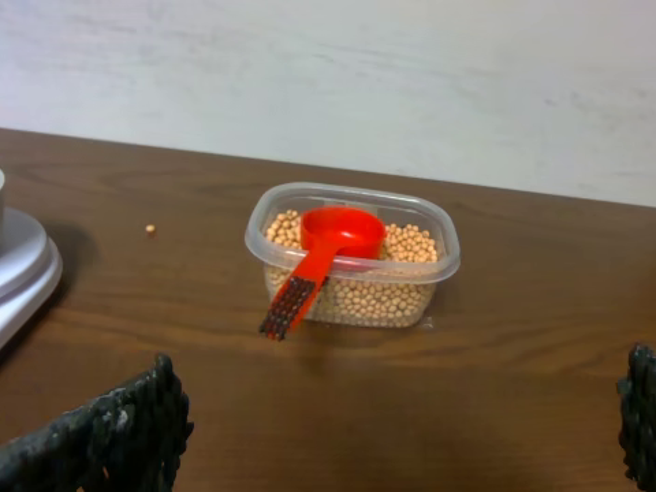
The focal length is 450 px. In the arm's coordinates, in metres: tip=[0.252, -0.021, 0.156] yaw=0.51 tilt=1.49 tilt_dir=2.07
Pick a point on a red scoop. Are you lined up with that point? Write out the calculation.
Red scoop: at (324, 250)
Where the gripper would land, going straight down: below the picture
Gap right in the picture ≈ -0.037 m
Gap up in the picture ≈ 0.188 m
Picture right, in the arm's axes = (cos(yaw), sin(yaw)) = (cos(0.51), sin(0.51)) = (0.873, 0.488)
Picture up, in the arm's axes = (-sin(yaw), cos(yaw)) = (-0.488, 0.873)
Move = gap right · picture right + gap up · picture up = -0.037 · (0.873, 0.488) + 0.188 · (-0.488, 0.873) = (-0.124, 0.146) m
New position = tip + move = (0.252, -0.021) + (-0.124, 0.146) = (0.128, 0.125) m
Length of the move = √((-0.124)² + 0.146²) = 0.192 m
Lined up (within 0.02 m)? 0.192 ≥ 0.02, so no
